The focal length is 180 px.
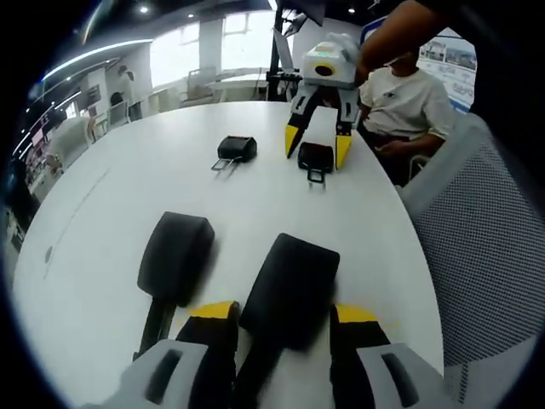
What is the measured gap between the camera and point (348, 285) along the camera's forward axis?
13.9 cm

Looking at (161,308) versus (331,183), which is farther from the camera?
(331,183)

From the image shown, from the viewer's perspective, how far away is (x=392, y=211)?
203 mm

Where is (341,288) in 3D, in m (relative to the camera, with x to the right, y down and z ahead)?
(0.051, 0.057, 0.138)

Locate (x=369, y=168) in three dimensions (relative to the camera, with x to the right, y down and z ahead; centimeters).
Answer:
(14.9, -8.6, 26.9)

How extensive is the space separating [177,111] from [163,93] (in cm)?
329.8

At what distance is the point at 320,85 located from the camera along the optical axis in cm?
22.3

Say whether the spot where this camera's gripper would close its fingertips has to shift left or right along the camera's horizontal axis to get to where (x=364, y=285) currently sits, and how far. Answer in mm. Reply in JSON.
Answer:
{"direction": "right", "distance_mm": 70}

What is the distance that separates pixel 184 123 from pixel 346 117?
423 mm

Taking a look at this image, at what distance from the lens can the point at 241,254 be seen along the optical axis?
0.508 feet

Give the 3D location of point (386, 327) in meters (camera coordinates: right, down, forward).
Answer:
(0.088, 0.090, 0.112)

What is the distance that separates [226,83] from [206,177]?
1.850m

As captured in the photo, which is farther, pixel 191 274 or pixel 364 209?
pixel 364 209

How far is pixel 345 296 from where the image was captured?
0.436 ft

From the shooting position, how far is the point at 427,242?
0.600ft

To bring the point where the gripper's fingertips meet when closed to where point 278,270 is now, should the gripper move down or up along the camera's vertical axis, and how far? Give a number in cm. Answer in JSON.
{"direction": "up", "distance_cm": 2.4}

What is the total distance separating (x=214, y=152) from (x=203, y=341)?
0.913 feet

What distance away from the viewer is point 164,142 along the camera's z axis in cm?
31.4

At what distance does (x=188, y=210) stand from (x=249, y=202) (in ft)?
0.234

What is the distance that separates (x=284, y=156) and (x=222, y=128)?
19.1 centimetres

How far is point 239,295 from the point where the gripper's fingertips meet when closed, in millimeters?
38

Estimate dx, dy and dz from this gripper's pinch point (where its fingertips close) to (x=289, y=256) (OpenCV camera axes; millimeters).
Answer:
(3, -33, 10)

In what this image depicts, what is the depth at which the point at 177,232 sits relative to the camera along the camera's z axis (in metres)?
0.130

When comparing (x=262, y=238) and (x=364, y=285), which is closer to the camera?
(x=364, y=285)

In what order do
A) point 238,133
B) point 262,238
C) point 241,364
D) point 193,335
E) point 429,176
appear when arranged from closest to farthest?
point 193,335, point 241,364, point 262,238, point 429,176, point 238,133

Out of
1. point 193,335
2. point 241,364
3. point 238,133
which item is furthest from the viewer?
point 238,133

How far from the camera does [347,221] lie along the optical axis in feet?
0.613
